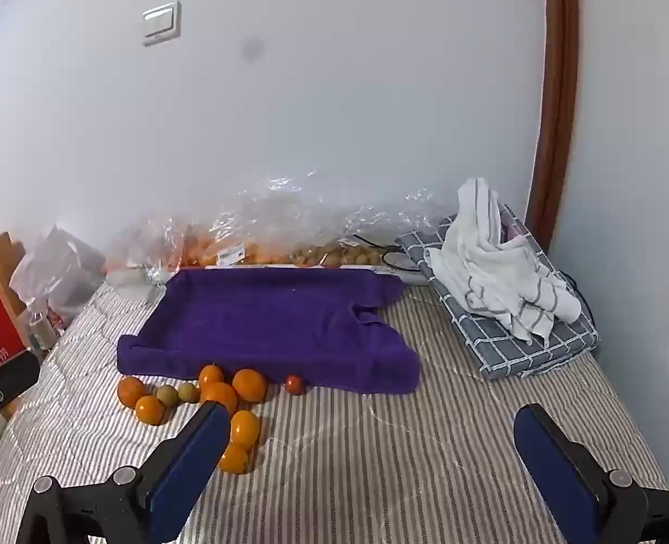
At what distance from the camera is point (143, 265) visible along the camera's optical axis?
58.2 cm

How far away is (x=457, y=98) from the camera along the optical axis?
567 mm

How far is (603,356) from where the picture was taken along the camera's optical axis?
442mm

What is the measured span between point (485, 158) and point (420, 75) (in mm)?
218

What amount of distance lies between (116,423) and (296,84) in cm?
61.3

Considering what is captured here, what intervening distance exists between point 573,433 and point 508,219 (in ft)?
1.253

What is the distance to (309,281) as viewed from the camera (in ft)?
1.797

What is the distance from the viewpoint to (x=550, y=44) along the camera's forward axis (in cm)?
46.9

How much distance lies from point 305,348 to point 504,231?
373mm

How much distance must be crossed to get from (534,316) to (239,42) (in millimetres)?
688

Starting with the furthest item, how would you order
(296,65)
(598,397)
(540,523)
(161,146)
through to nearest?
(161,146)
(296,65)
(598,397)
(540,523)

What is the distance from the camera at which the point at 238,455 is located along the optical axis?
278 millimetres

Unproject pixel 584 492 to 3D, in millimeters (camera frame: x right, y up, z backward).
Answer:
(58, -51, -50)

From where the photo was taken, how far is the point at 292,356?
1.224 ft

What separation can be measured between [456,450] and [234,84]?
68.6cm

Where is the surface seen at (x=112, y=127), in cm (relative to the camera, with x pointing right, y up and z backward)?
(-49.7, 33.0, -57.8)

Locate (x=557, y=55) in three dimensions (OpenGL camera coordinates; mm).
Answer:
(424, 459, -465)

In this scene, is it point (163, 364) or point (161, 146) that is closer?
point (163, 364)

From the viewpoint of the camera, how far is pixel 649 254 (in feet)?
1.124

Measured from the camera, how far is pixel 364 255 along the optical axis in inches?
24.17

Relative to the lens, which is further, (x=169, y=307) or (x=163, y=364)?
(x=169, y=307)

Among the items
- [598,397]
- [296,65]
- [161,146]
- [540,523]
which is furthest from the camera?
[161,146]

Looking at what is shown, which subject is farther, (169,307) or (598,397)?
(169,307)
